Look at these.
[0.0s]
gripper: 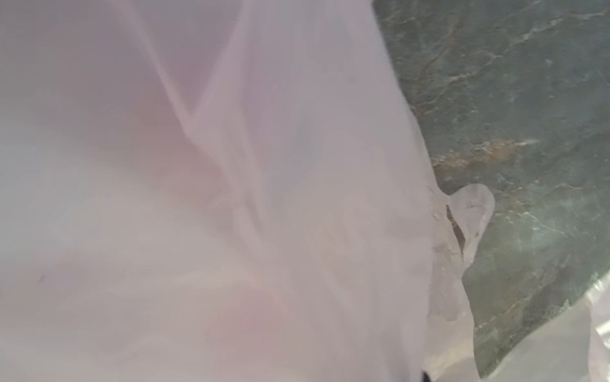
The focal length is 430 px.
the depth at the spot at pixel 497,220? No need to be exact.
8 inches.
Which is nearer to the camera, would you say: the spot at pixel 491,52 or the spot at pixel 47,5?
The spot at pixel 47,5.
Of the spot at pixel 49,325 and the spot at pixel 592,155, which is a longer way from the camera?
The spot at pixel 592,155.
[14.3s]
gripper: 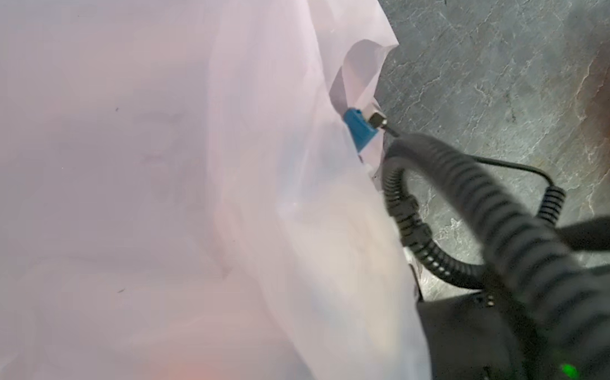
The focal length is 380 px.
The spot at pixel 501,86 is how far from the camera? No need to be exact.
12 inches.
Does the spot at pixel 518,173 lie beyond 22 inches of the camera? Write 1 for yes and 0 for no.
0
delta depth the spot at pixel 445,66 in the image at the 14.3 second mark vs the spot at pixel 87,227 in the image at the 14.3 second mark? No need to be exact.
2 inches.
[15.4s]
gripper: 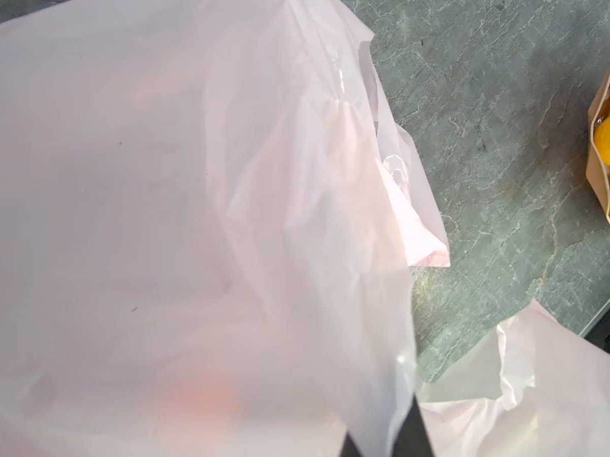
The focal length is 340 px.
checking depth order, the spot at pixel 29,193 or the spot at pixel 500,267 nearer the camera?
The spot at pixel 29,193.
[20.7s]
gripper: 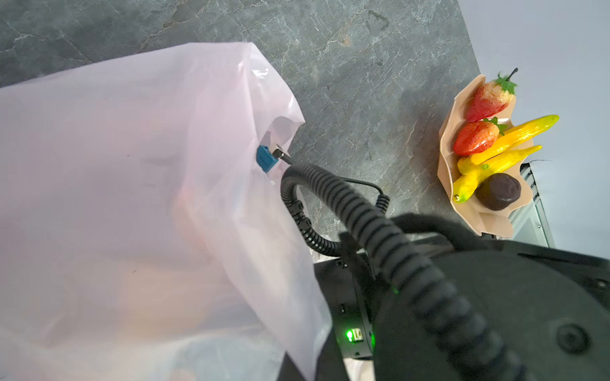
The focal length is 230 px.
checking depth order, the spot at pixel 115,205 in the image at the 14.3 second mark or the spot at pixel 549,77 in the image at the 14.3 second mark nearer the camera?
The spot at pixel 115,205 in the image at the 14.3 second mark.
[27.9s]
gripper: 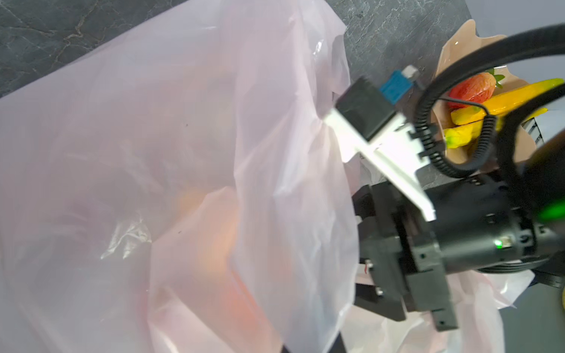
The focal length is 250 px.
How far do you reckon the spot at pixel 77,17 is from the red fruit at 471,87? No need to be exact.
20 inches.
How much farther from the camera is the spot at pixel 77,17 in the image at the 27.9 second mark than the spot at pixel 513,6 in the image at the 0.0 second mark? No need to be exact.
3 inches.
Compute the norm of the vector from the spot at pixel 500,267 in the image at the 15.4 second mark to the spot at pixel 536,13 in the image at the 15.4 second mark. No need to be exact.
11 inches.
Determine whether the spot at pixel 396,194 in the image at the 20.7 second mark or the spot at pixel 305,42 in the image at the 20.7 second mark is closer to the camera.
The spot at pixel 305,42 in the image at the 20.7 second mark.
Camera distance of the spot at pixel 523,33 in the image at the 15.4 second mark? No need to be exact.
12 inches.
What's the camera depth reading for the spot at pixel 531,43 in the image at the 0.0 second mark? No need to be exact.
7 inches.
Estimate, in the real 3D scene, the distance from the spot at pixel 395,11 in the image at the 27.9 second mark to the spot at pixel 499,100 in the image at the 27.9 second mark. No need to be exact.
9 inches.
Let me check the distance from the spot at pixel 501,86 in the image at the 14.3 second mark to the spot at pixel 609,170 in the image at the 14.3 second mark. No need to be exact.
6 inches.
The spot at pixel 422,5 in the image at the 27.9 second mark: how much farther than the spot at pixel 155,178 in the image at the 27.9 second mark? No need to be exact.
6 inches.
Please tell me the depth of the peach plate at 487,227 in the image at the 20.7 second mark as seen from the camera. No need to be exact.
15 inches.
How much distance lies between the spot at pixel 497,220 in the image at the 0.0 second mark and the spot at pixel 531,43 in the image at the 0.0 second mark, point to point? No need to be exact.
3 inches.
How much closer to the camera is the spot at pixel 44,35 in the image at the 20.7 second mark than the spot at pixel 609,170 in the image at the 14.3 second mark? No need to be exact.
5 inches.
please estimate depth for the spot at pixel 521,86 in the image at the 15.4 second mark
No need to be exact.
13 inches.
